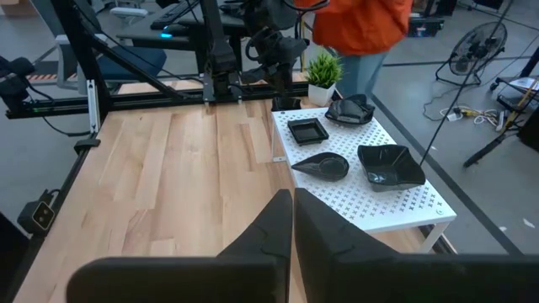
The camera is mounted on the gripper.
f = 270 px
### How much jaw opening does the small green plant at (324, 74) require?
0.104 m

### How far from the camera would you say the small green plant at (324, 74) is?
0.812 m

